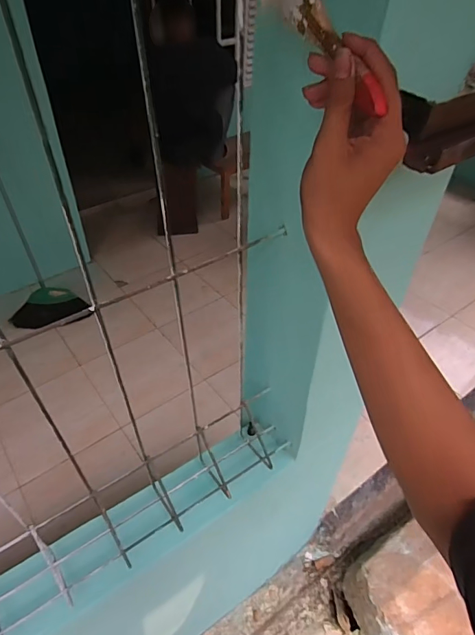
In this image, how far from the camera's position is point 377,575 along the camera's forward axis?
1295 millimetres

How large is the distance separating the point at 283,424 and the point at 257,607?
2.942 ft

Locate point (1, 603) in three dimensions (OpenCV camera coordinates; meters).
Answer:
(-0.385, 0.466, 0.641)

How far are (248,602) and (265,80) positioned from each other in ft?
4.94

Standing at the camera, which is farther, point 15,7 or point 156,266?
point 156,266

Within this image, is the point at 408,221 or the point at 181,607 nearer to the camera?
the point at 408,221

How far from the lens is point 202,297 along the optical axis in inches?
92.85

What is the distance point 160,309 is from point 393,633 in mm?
1598

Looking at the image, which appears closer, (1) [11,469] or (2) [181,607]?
(2) [181,607]

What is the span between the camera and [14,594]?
25.40 inches

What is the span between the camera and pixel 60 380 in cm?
168.2

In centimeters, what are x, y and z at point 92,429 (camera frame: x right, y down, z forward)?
(-58.3, 44.7, 161.9)

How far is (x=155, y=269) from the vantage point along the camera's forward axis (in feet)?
8.71

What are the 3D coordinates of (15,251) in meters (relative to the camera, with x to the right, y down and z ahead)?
(-1.145, -0.337, 2.078)

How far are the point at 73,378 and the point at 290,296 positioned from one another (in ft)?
4.39

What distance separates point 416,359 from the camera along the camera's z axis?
0.36 meters

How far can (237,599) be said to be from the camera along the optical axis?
4.330ft

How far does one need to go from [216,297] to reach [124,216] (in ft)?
2.48

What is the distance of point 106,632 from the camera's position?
33.09 inches

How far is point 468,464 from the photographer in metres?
0.35

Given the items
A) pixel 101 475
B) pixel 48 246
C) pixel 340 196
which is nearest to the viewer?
pixel 340 196

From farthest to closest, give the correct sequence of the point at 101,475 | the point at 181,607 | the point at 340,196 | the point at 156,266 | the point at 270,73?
the point at 156,266 > the point at 101,475 > the point at 181,607 > the point at 270,73 > the point at 340,196

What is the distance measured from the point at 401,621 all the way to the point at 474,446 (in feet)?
3.97
